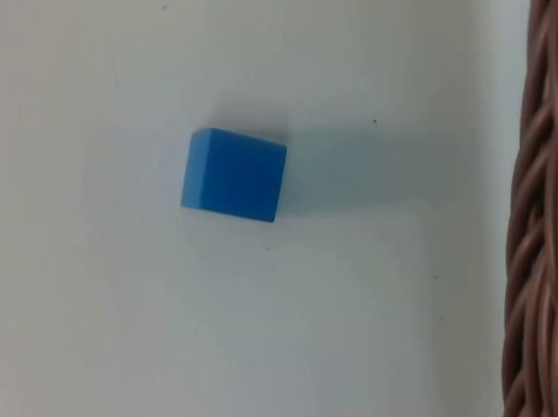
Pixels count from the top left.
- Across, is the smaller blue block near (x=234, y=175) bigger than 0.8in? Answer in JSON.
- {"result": true}
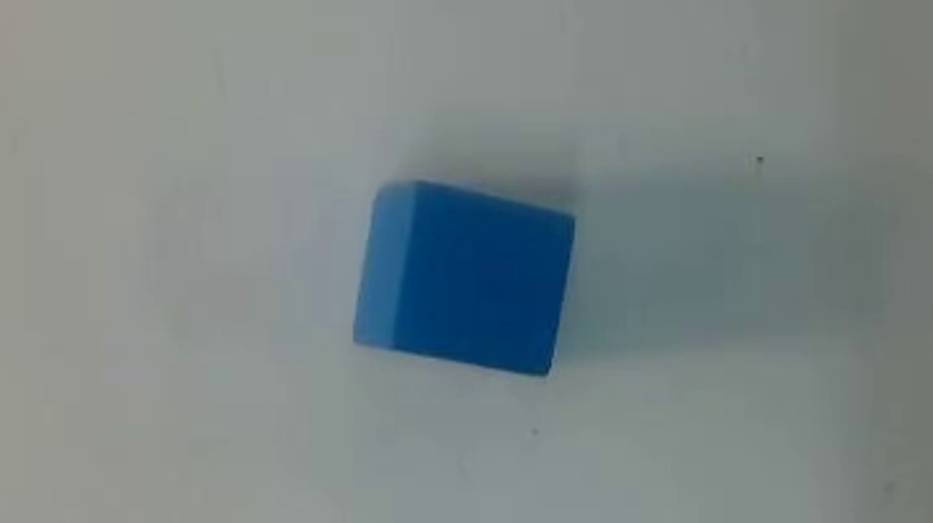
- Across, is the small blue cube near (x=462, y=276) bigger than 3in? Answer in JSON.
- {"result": false}
